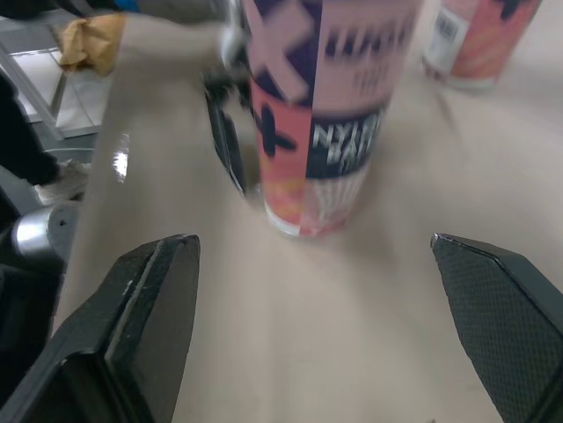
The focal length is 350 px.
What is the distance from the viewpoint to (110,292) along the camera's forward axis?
2.54 inches

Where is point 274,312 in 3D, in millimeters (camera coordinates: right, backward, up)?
(-5, -176, -51)

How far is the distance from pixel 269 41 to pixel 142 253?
79 mm

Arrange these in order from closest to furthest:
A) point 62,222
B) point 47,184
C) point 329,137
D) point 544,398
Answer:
point 544,398, point 329,137, point 62,222, point 47,184

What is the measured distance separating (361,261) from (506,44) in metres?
0.192

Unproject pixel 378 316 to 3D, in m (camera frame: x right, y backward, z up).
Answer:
(0.048, -0.174, -0.053)

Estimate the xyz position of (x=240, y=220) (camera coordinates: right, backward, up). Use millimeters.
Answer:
(-26, -208, -5)

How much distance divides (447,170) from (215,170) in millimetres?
155

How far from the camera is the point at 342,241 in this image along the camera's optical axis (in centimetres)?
19.9

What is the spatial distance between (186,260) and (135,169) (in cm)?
16.9

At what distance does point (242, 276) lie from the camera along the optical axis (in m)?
0.188

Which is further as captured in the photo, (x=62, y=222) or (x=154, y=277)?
(x=62, y=222)

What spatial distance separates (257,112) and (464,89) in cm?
21.3

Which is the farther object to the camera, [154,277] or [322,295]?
[322,295]

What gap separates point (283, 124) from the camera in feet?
0.445

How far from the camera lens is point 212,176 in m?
0.226

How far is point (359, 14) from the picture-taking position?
9.8 cm

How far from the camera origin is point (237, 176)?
213 millimetres

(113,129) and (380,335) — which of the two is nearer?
(380,335)

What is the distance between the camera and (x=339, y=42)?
0.105 m

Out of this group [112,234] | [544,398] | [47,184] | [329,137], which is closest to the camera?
[544,398]

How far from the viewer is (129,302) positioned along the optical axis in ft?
0.202

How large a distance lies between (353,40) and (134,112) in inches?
8.27
